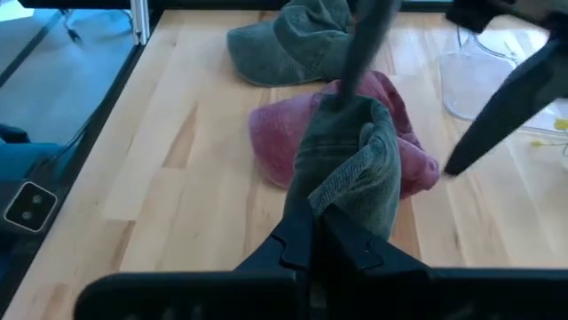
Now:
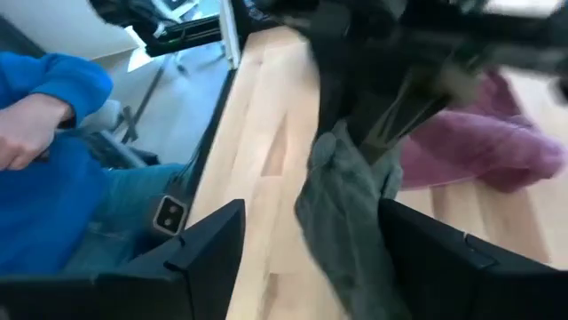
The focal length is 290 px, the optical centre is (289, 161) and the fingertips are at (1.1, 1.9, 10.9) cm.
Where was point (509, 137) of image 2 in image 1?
[403, 151]
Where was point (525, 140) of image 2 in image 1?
[414, 155]
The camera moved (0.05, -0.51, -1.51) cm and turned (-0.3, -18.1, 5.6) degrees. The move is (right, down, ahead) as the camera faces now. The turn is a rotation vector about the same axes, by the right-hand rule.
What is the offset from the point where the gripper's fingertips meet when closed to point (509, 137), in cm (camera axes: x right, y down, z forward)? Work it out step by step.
Same point in image 1: (403, 151)
Lens distortion: small, but the shift is too small to rely on once the turn is undone
Depth ≈ 25.2 cm
Right of the camera ≈ 19.4 cm
Down from the camera ≈ -2.1 cm
Offset = (right, down, depth) - fingertips = (19.4, -2.1, 25.2) - (1.1, 1.9, 10.9) = (18.3, -4.0, 14.3) cm
Is that point where the fingertips would close? no
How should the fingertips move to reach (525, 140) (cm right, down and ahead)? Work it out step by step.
Same point in image 1: (414, 155)
Lens distortion: small, but the shift is too small to rely on once the turn is undone
Depth ≈ 24.8 cm
Right of the camera ≈ 20.5 cm
Down from the camera ≈ -1.9 cm
Offset = (right, down, depth) - fingertips = (20.5, -1.9, 24.8) - (1.1, 1.9, 10.9) = (19.4, -3.8, 13.9) cm
Is that point where the fingertips would close? no
